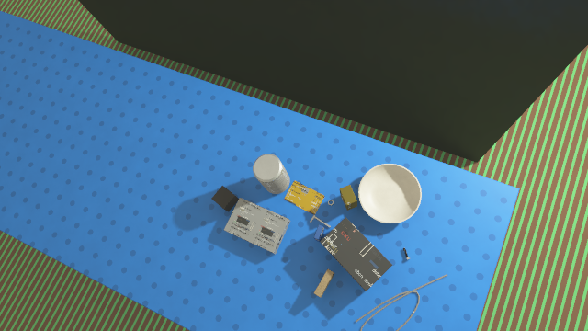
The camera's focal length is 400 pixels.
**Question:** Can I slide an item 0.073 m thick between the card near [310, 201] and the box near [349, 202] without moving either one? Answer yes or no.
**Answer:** no

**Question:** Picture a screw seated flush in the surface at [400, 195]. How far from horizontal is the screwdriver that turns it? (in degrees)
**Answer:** 89

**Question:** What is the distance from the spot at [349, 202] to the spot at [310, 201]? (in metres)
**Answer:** 0.115

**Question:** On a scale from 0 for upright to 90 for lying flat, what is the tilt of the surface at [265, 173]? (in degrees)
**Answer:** 90

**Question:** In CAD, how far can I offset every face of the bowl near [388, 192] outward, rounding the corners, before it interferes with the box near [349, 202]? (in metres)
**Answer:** 0.007

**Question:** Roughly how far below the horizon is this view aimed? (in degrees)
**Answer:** 71

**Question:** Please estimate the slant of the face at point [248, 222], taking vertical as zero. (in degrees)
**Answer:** 90

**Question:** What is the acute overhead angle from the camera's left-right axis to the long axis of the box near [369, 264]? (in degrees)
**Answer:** 48

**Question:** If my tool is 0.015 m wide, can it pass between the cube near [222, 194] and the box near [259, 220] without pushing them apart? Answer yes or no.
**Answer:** no

